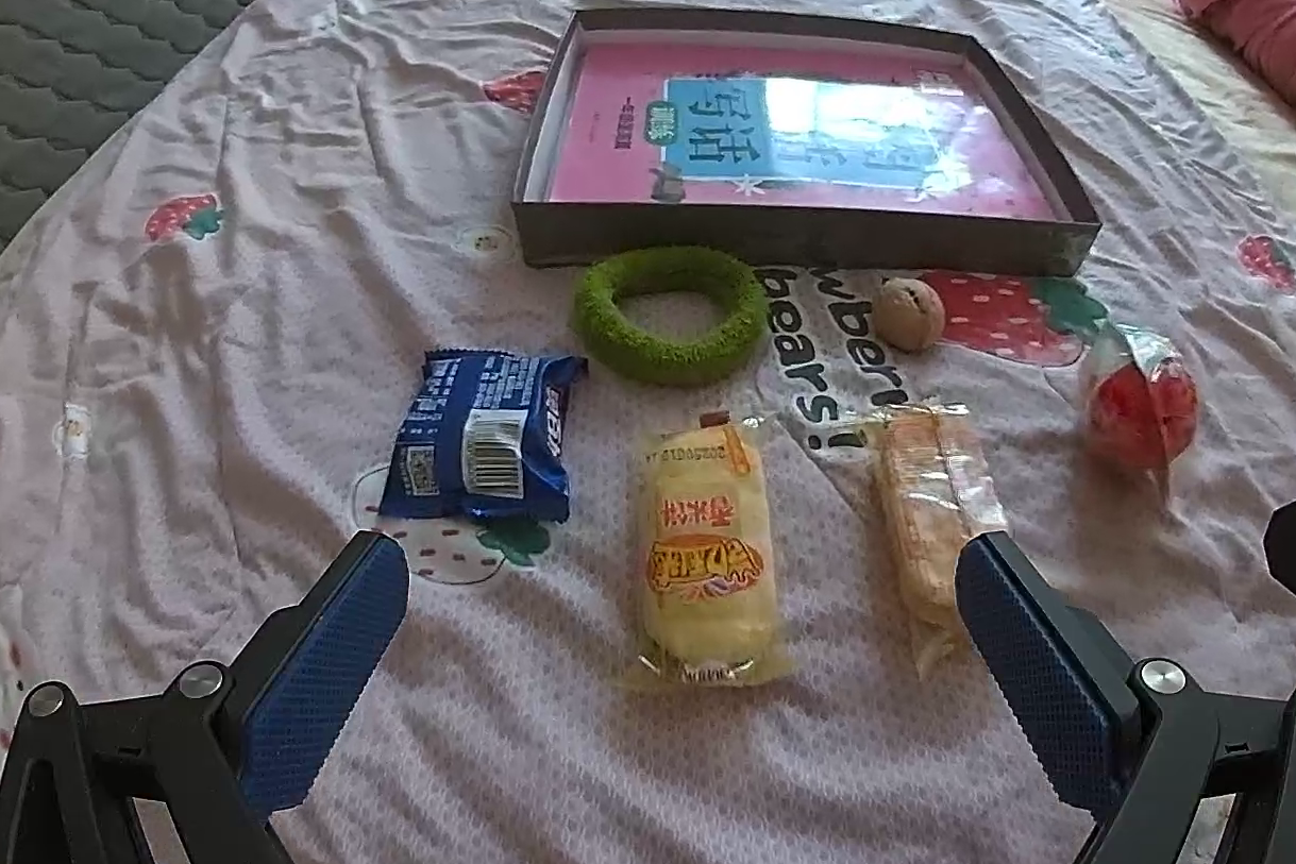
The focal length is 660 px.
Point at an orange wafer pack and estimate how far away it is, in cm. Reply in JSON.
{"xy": [933, 510], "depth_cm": 19.6}
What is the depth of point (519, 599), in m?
0.198
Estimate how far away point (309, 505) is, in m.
0.212
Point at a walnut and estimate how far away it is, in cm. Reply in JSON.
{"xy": [907, 314], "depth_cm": 26.7}
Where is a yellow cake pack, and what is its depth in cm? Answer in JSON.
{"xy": [705, 553], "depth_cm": 18.9}
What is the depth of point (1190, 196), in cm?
37.0
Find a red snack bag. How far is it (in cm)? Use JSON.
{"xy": [1139, 409], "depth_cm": 19.7}
